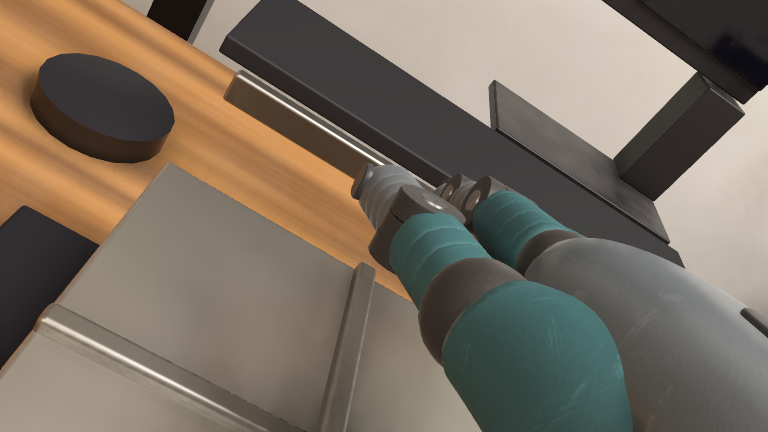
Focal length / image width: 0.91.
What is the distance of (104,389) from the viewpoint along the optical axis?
0.571 ft

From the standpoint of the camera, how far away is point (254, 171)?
40.6 centimetres

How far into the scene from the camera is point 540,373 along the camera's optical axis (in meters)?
0.10

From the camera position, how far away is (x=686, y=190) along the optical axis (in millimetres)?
1722

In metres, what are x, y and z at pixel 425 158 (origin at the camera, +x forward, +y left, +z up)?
(0.515, -0.031, 0.042)

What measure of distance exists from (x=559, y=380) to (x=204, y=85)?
38.6cm

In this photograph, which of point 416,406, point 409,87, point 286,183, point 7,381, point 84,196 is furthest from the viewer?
point 409,87

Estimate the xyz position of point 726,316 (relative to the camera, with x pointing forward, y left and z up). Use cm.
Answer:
(10.2, -5.0, -1.5)

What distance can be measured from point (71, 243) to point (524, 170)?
1.390 feet

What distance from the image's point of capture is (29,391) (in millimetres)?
163

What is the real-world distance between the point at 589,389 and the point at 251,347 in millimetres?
134

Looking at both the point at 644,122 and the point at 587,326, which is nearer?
the point at 587,326

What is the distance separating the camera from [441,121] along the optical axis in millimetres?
585

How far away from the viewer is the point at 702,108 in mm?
716

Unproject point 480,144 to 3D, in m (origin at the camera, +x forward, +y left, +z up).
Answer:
(0.598, -0.083, 0.061)

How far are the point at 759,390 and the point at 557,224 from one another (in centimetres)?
7.0

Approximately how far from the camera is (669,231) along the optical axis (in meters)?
1.79

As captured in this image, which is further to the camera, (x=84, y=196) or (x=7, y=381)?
(x=84, y=196)

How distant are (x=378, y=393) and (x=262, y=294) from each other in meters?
0.05

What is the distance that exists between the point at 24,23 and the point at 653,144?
0.60m

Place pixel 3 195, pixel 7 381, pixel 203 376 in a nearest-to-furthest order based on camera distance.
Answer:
pixel 7 381 < pixel 203 376 < pixel 3 195

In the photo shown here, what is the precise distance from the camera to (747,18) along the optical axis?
677mm

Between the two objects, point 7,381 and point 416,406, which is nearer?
point 7,381
